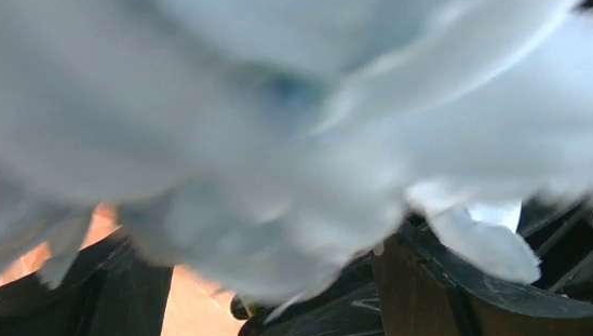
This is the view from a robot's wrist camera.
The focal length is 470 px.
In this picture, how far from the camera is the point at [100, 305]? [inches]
3
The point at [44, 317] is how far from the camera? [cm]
7
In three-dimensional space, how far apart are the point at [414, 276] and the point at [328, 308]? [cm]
6
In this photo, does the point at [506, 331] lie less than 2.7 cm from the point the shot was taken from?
no
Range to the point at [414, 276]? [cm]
10
